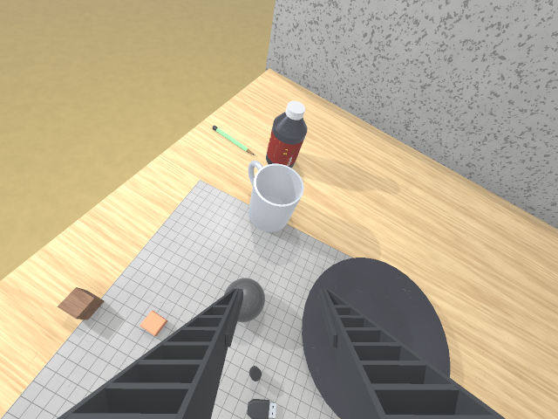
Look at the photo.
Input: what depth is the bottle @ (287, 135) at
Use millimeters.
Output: 394 mm
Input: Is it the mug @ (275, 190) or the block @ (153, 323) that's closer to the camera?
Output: the block
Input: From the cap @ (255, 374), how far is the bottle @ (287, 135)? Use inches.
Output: 13.7 in
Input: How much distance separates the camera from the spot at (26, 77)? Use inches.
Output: 62.7 in
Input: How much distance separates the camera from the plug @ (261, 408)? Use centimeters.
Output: 28.3 cm
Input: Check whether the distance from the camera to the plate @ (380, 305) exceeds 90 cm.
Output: no
